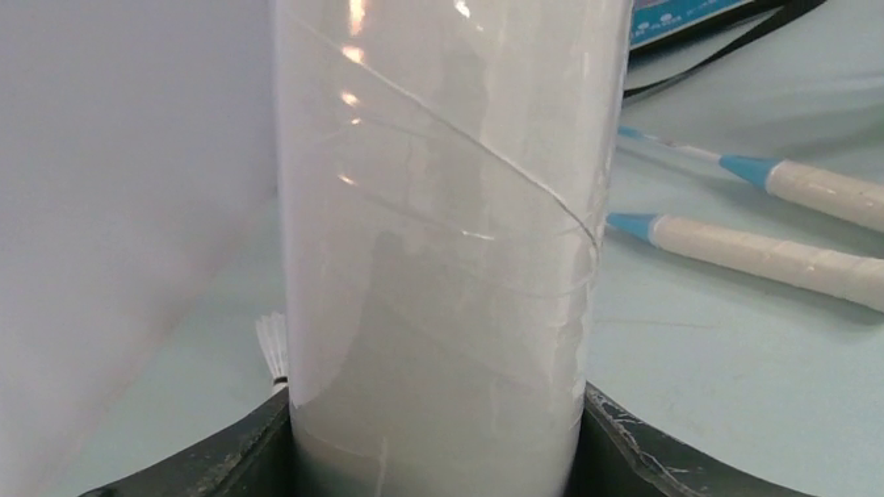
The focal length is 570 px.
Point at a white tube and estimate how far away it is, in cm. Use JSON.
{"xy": [449, 95], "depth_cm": 7.5}
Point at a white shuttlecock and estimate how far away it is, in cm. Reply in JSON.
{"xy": [272, 322], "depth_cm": 49.4}
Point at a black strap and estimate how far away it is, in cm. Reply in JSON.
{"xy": [751, 38], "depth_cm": 54.9}
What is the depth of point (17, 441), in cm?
57.6
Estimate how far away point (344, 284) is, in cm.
8.5
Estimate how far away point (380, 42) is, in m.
0.074
